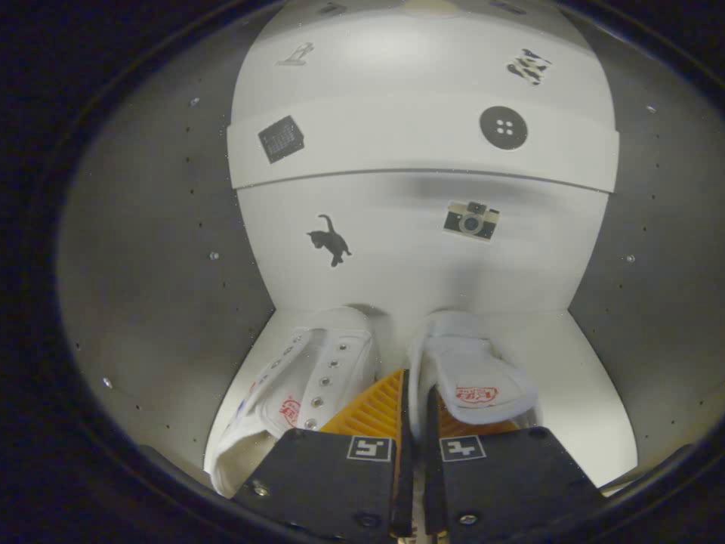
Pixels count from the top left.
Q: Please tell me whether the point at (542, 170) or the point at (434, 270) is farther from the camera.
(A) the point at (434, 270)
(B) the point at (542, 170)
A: (A)
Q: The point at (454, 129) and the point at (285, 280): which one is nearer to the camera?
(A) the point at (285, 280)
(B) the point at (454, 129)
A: (B)
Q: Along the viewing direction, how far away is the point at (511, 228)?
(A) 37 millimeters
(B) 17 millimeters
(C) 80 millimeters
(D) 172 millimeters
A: (D)
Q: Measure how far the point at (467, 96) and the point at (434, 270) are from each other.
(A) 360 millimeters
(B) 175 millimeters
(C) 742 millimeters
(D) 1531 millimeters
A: (B)
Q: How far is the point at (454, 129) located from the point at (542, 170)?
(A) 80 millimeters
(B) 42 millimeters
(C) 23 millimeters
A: (A)
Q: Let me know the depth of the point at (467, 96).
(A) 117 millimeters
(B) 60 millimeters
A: (A)
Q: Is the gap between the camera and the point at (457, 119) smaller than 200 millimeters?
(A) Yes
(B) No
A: (A)
